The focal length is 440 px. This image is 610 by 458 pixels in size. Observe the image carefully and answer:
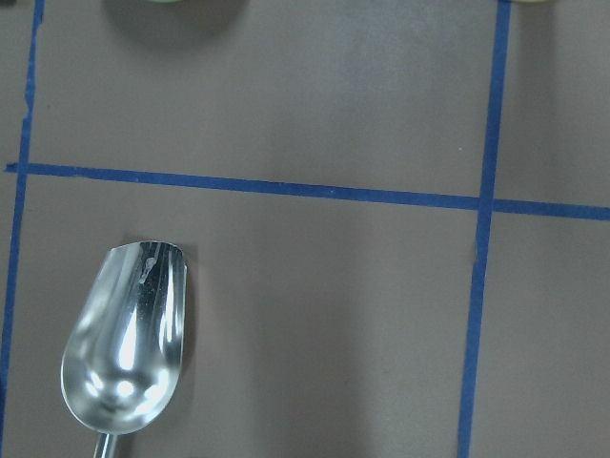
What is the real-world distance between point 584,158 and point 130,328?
0.375 meters

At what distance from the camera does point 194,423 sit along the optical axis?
374 millimetres

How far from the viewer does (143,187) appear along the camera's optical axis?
1.251 feet

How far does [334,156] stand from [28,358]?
1.081 ft

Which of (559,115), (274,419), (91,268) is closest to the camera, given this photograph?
(559,115)

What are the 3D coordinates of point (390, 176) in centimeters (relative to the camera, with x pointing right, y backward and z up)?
(6.7, -34.9, 4.0)

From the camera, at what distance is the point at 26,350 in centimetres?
39.9

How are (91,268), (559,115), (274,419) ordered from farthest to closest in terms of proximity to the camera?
1. (91,268)
2. (274,419)
3. (559,115)

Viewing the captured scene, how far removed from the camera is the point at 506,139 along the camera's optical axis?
33.6cm

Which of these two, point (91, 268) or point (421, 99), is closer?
point (421, 99)

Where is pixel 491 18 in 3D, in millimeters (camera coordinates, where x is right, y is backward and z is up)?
(142, -338, 161)

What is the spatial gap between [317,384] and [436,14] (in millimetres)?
308

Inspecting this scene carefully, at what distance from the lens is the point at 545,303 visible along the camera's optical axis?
33.2 centimetres

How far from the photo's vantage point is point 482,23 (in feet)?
1.114

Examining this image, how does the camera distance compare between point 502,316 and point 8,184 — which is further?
point 8,184

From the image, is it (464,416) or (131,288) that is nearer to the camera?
(464,416)

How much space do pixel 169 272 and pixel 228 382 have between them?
4.10 inches

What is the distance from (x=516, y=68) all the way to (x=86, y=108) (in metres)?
0.359

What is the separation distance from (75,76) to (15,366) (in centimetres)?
26.8

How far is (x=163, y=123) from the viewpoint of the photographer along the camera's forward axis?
1.242ft

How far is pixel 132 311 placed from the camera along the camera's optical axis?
1.176 ft

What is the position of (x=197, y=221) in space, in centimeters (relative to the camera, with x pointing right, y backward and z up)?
(-9.2, -37.4, 0.5)

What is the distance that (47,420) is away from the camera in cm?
39.6
